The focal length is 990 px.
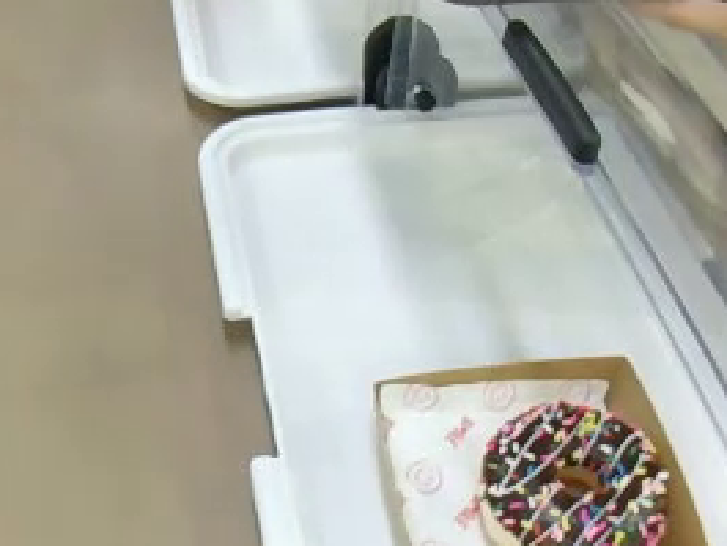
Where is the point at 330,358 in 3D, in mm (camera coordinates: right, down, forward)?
(-18, 47, 549)

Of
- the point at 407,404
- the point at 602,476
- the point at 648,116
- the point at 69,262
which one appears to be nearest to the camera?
the point at 648,116

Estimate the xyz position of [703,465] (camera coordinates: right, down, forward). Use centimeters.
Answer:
(18.3, 9.8, 50.7)

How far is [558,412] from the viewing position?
49.0cm

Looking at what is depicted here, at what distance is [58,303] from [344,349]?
0.175 meters

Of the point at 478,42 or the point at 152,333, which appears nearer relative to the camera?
the point at 152,333

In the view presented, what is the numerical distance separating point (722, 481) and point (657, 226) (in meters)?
0.201

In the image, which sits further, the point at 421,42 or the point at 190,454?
the point at 421,42

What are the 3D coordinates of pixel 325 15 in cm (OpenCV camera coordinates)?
(-2.9, -21.4, 81.2)

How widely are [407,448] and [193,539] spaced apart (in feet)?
0.378

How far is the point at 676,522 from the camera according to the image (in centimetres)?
45.3

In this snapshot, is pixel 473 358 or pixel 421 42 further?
pixel 421 42

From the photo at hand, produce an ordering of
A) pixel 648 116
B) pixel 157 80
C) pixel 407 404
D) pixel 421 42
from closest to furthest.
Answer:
pixel 648 116
pixel 407 404
pixel 421 42
pixel 157 80

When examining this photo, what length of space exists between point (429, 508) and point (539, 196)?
0.259 metres

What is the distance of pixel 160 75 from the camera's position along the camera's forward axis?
2.474ft

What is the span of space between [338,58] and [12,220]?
277mm

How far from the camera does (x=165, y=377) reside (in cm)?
54.3

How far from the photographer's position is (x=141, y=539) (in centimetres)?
47.0

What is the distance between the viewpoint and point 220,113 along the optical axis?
71.8 cm

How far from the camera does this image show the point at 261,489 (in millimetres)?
467

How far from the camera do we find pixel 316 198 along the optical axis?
0.640 meters

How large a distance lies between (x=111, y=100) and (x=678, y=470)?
487mm

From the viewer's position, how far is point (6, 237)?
2.034 ft
